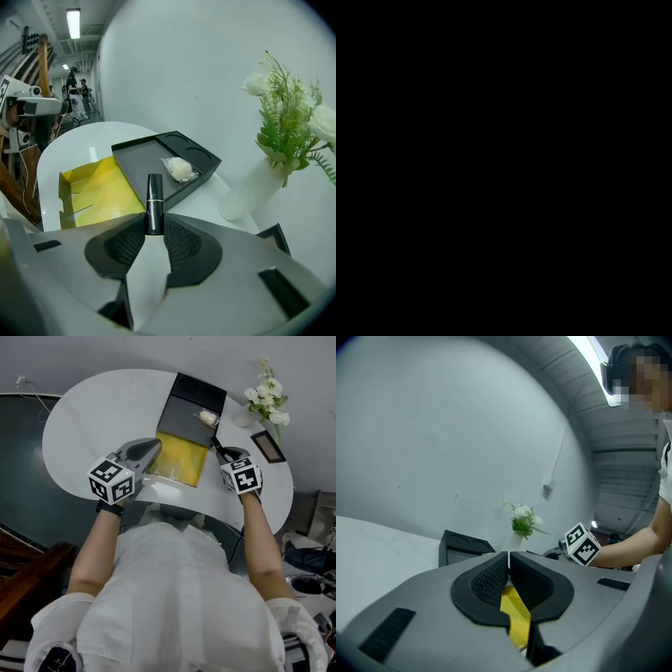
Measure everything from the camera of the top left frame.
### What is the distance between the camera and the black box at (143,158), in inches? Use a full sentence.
The distance from the camera to the black box at (143,158) is 9.7 inches.

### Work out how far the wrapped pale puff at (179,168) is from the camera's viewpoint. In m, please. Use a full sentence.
The camera sees the wrapped pale puff at (179,168) at a depth of 0.192 meters.

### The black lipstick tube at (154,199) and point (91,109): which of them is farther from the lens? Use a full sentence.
Between the black lipstick tube at (154,199) and point (91,109), the more distant from the lens is point (91,109).

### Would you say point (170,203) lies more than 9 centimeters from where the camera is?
Yes

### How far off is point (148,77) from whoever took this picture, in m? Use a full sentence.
From the lens, point (148,77) is about 0.474 meters away.

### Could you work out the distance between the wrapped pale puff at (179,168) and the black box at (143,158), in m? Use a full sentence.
The real-world distance between the wrapped pale puff at (179,168) and the black box at (143,158) is approximately 0.104 meters.

